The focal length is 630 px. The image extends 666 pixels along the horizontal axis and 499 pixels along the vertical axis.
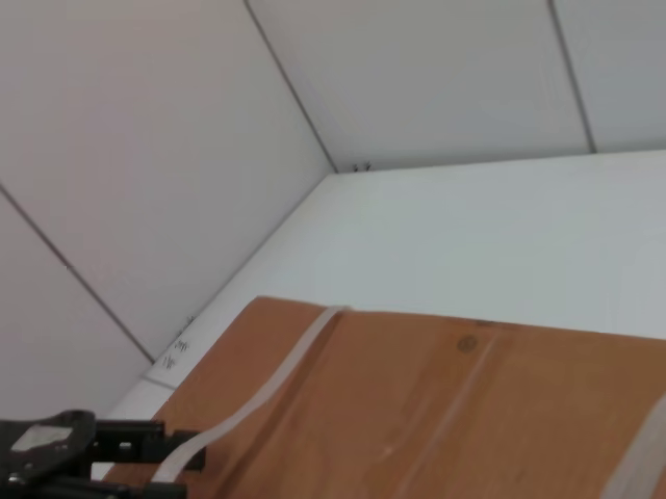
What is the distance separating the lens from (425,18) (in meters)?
0.751

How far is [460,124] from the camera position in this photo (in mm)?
822

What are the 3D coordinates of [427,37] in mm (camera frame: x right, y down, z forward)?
(105, -258, 766)

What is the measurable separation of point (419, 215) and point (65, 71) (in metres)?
0.468

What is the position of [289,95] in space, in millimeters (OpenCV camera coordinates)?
(-79, -245, 992)

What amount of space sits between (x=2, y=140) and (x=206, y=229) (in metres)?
0.286

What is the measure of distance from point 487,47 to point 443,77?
0.079 m

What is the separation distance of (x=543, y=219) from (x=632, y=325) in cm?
19.0

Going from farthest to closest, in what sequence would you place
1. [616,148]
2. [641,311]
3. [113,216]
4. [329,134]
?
[329,134] → [113,216] → [616,148] → [641,311]

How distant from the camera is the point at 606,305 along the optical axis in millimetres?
533

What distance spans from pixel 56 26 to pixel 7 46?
6.3 cm

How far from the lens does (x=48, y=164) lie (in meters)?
0.764

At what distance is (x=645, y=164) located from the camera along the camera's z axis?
0.657 metres

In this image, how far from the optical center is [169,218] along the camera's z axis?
0.876 metres

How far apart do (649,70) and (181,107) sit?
580 millimetres

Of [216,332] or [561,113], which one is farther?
[216,332]

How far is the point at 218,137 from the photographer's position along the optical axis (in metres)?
0.918

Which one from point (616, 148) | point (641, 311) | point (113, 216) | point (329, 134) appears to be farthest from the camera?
point (329, 134)

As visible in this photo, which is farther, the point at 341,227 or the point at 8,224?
the point at 341,227

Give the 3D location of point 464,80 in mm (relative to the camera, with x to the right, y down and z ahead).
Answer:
(151, -208, 770)

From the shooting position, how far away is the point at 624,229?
596 millimetres

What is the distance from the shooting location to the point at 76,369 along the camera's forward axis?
805 millimetres

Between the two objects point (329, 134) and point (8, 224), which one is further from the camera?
point (329, 134)
